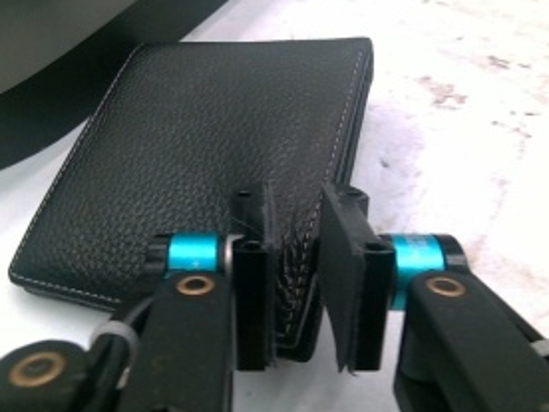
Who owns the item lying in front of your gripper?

I can't tell from the photo.

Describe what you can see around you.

A black, leather-look wallet with pale stitching along its edges lies on a whitish, blotchy surface. My two black gripper fingers, with bright blue cylindrical parts beside them, are in front of it near one corner. Something dark and curved is at the upper left.

Which one is more distant from the lens: the point at 44,108 or the wallet at 203,166? Tell me briefly.

The point at 44,108, I'd say.

How far away does the point at 185,0 sit from the point where this was shot? A rough figure will do. Answer in a sentence.

Its depth is about 20 cm.

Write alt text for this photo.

A robot gripper with black fingers and blue fittings near a black stitched wallet on a pale surface.

The point at 357,84 is how far from the camera? A rough figure will do. Answer in a sentence.

The camera is 14 cm from the point at 357,84.

